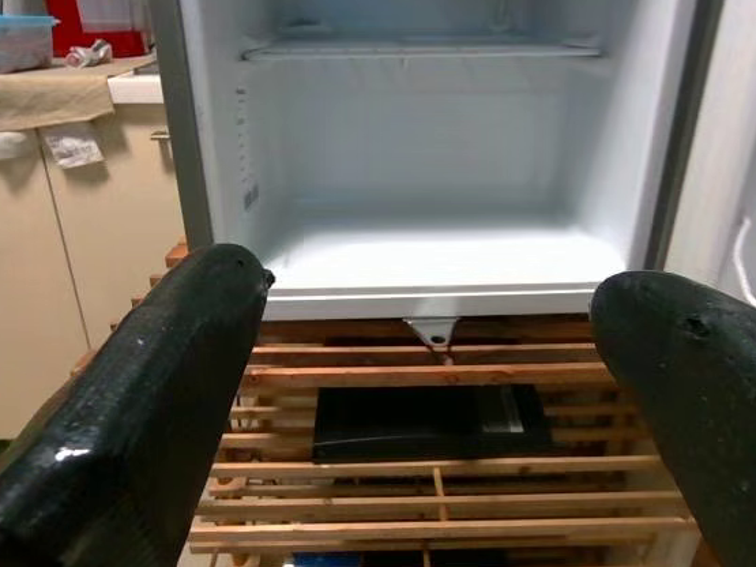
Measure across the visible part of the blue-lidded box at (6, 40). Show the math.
Real size ≈ 7.9 cm
Opposite edges: (6, 15), (6, 71)
Apparent size = 71 − 15 = 56 px
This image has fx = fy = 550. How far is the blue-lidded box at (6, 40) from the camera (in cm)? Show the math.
Depth = focal length × real size / apparent size = 550 × 7.9 / 56 = 77.6 cm
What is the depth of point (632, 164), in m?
0.47
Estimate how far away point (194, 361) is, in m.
0.07
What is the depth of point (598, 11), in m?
0.51
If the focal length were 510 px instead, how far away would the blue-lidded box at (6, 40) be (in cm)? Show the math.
Depth = focal length × real size / apparent size = 510 × 7.9 / 56 = 71.9 cm
